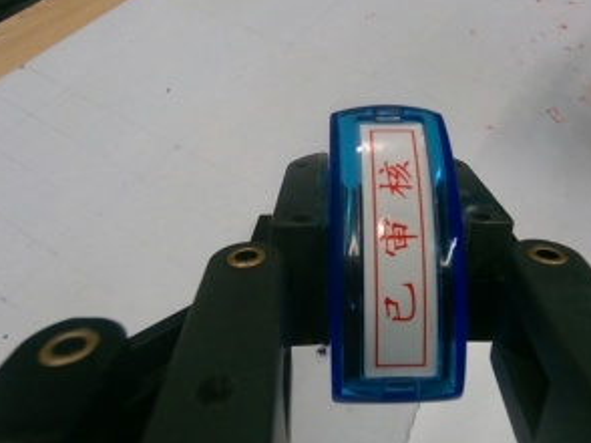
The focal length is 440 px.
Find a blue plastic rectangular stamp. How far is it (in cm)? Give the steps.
Location: (397, 236)
Edges: (398, 107), (398, 399)
Span in the image = 399 − 107 = 292 px
True span ≈ 6.0 cm
Depth = focal length × true span / span in the image = 440 × 6.0 / 292 = 9.0 cm
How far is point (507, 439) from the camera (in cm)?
18.0
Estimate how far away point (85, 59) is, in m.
0.32
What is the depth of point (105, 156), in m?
0.27
